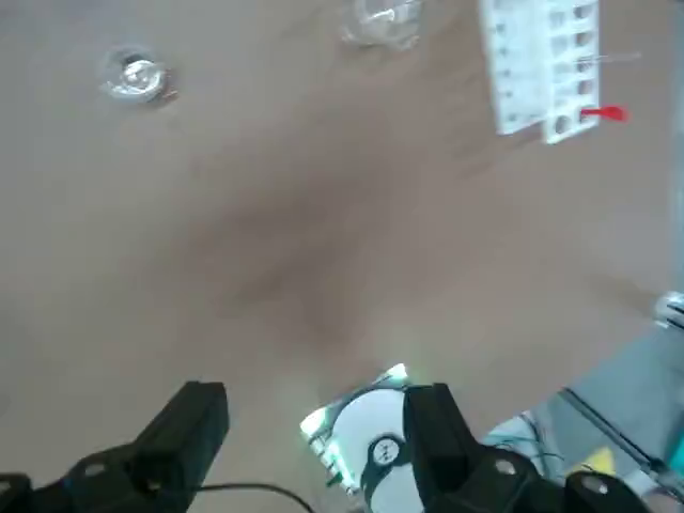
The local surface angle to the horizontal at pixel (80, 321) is 0°.
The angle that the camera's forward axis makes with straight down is 28°.
